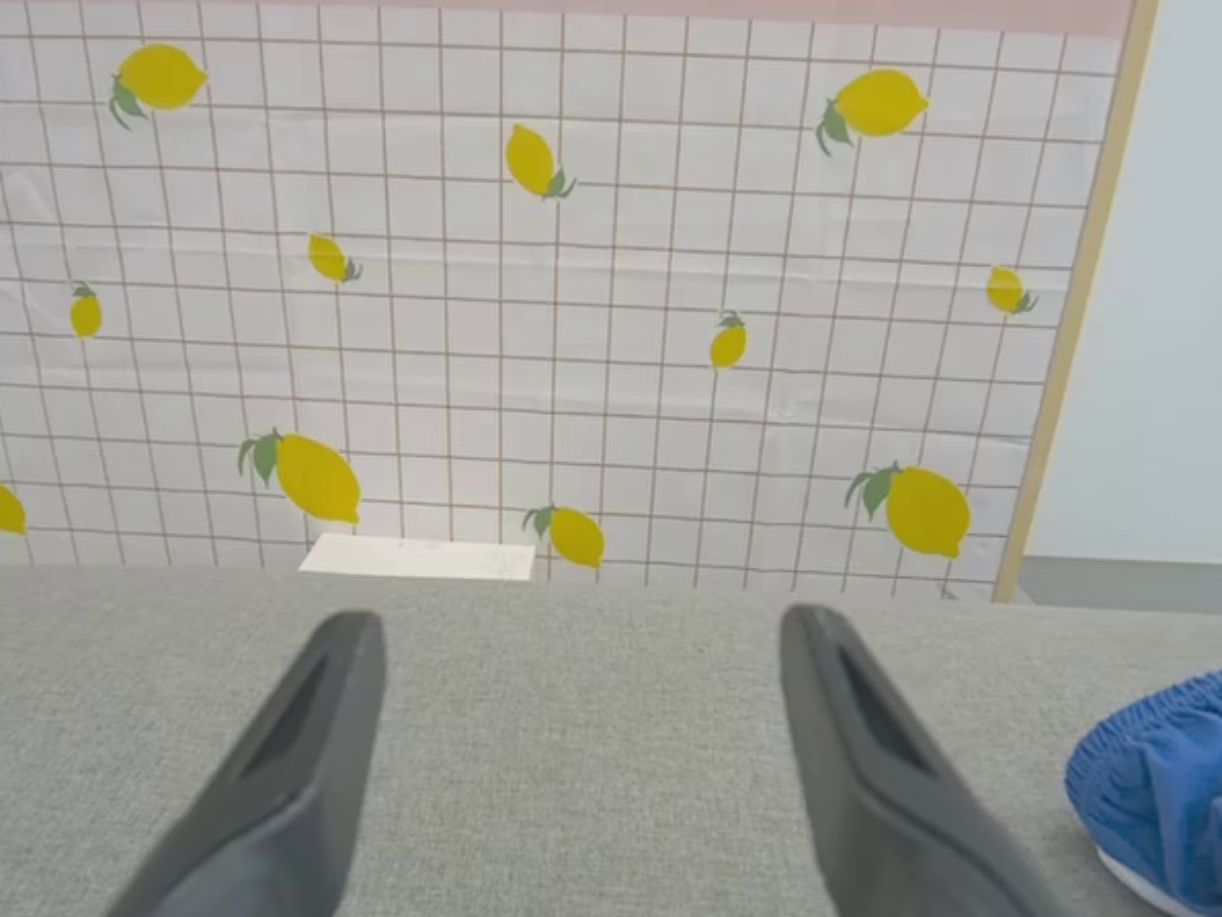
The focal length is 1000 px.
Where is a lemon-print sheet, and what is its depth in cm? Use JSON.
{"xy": [210, 284], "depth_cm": 88.8}
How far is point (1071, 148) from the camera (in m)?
0.792
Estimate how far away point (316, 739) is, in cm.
8.6
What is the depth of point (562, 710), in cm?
35.6
